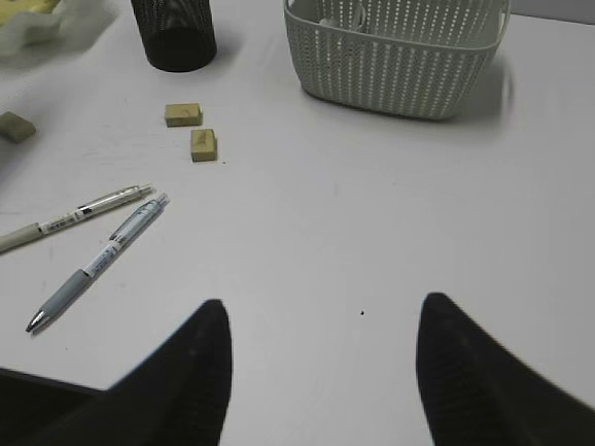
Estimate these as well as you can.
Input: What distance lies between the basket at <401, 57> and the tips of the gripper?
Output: 37.6 centimeters.
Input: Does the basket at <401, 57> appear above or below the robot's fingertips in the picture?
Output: Above.
